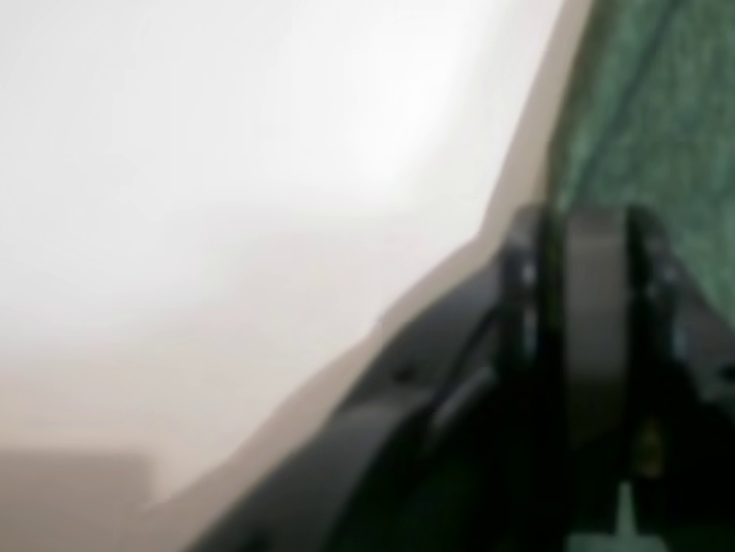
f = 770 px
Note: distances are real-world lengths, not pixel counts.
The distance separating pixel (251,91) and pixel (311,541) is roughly 2.8 in.
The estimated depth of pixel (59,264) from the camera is 4.5 in.
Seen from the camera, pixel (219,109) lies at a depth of 4.5 in.
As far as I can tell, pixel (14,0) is 4.6 in from the camera.
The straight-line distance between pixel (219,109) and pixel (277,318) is 1.2 in.
